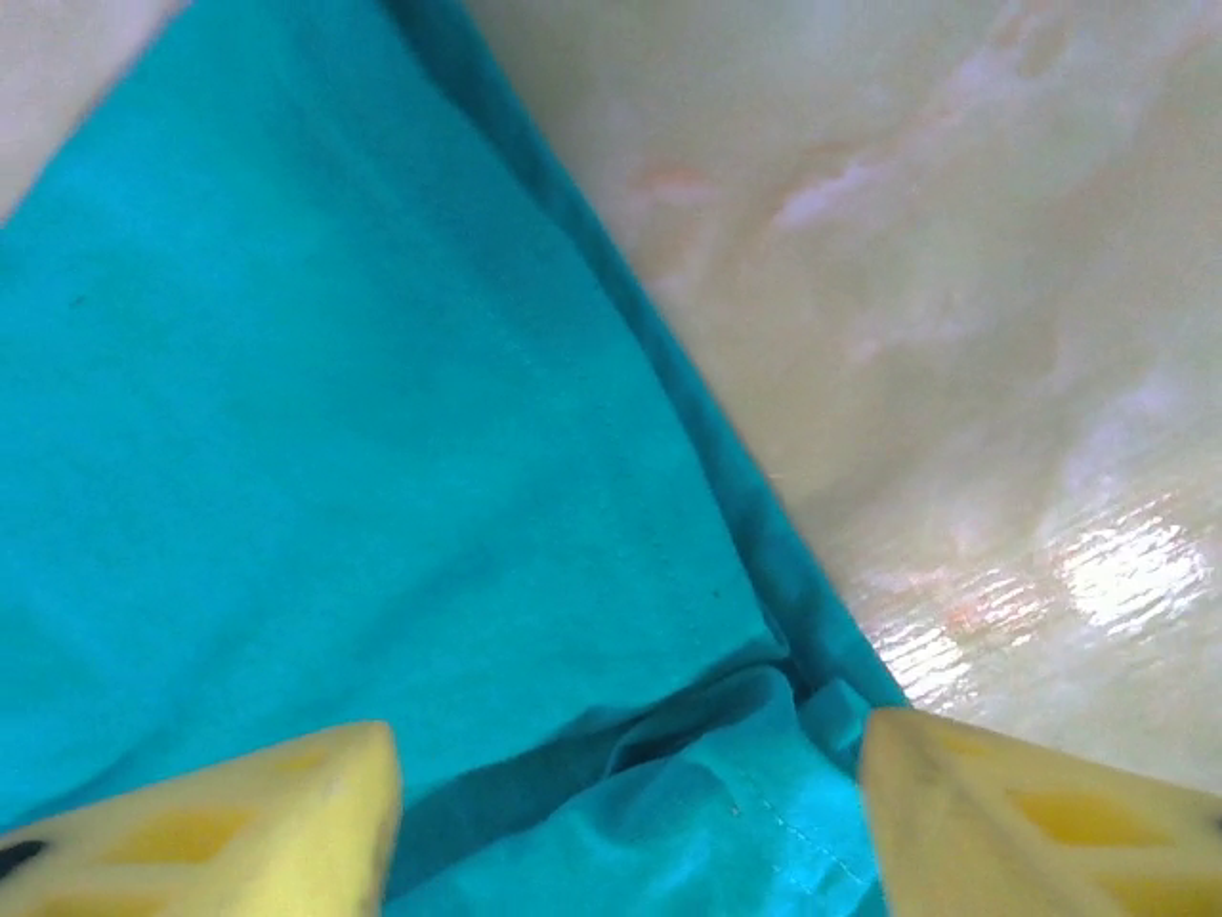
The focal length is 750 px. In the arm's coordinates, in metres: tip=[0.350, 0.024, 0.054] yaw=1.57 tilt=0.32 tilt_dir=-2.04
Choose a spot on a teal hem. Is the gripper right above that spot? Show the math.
Teal hem: pixel (764, 765)
Going straight down, the gripper lands at: (682, 627)
Offset right in the image ≈ 0.015 m
Offset up in the image ≈ -0.014 m
Image right, in the arm's axes = (cos(yaw), sin(yaw)) = (cos(1.57), sin(1.57)) = (0.001, 1.000)
Image up, in the arm's axes = (-sin(yaw), cos(yaw)) = (-1.000, 0.001)
Move = offset right × image right + offset up × image up = 0.015 × (0.001, 1.000) + (-0.014) × (-1.000, 0.001) = (0.014, 0.015) m
New position = tip + move = (0.350, 0.024) + (0.014, 0.015) = (0.364, 0.039) m
Distance to move = √(0.014² + 0.015²) = 0.021 m
Lined up (within 0.02 m)? 0.021 ≥ 0.02, so no
